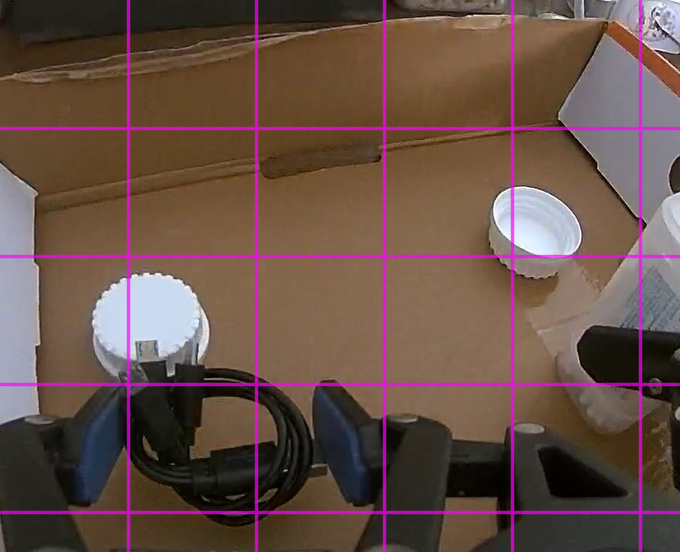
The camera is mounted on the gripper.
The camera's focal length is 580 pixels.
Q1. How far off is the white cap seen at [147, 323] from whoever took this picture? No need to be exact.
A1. ~0.18 metres

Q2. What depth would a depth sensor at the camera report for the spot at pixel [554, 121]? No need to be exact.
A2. ~0.31 metres

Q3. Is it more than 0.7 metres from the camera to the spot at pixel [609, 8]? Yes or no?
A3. no

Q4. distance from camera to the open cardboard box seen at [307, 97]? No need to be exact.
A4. ~0.24 metres

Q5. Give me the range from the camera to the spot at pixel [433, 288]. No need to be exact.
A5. ~0.23 metres

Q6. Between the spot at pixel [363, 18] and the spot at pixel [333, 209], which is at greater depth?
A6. the spot at pixel [363, 18]

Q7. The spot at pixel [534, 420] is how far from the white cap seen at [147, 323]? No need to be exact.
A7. ~0.14 metres

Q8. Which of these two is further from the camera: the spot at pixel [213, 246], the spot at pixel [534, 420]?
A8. the spot at pixel [213, 246]

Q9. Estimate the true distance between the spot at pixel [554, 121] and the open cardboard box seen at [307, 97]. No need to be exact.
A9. ~0.16 metres

